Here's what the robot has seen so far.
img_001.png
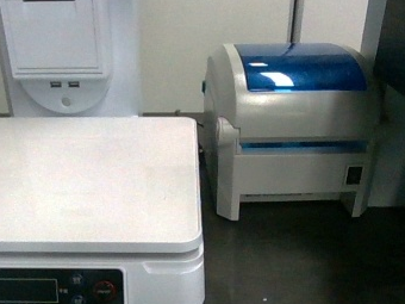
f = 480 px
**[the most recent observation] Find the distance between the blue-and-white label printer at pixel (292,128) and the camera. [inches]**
Approx. 20.1 in.

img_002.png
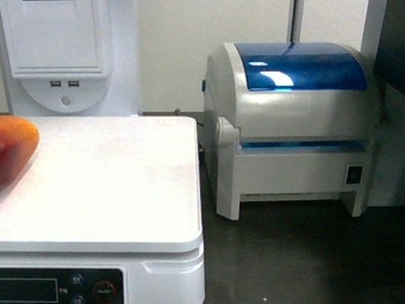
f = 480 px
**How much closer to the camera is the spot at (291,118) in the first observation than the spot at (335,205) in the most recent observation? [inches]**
3.2 in.

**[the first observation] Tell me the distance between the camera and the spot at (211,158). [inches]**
Approx. 22.9 in.

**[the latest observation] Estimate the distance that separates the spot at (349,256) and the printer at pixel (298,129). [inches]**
Approx. 5.6 in.

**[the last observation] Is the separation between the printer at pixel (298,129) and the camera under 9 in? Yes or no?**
No.

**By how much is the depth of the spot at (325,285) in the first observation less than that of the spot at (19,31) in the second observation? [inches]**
6.0 in.

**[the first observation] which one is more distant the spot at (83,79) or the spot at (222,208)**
The spot at (83,79).

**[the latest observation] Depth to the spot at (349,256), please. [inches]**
Approx. 19.3 in.

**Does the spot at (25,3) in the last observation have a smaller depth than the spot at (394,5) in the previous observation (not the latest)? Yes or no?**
No.

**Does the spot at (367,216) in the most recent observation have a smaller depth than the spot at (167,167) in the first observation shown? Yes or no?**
No.

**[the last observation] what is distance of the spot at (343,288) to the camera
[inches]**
Approx. 17.5 in.

